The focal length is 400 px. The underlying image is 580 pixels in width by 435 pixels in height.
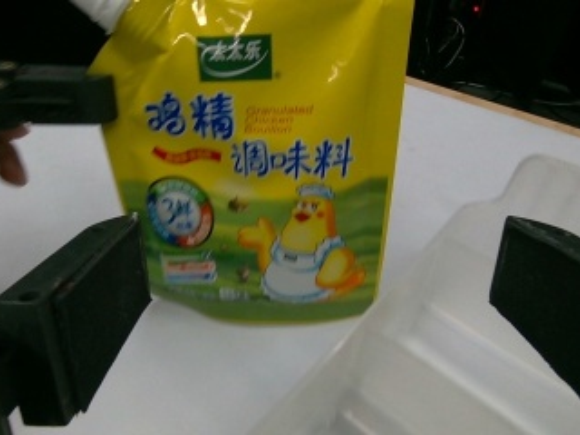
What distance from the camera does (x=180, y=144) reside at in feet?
0.607

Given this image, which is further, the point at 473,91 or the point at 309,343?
the point at 473,91

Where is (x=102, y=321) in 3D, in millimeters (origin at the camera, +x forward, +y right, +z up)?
(73, -35, -19)

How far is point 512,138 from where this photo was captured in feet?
1.295

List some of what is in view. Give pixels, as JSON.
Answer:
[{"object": "clear container", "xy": [483, 272]}]

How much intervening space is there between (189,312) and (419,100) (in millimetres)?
354

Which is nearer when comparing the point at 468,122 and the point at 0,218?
the point at 0,218

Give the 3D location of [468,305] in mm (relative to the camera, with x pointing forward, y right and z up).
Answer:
(231, 104, -51)

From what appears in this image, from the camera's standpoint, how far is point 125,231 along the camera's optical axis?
82 millimetres

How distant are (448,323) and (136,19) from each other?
23.7 cm

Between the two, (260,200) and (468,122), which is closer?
(260,200)

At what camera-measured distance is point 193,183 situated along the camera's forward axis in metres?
0.193

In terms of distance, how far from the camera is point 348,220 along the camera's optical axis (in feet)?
0.673

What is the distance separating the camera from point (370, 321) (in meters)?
0.196

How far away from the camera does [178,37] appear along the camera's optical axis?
0.544 feet

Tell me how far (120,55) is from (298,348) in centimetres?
18.5

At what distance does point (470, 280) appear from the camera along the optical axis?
219 millimetres

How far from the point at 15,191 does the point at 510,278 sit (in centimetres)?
41.8
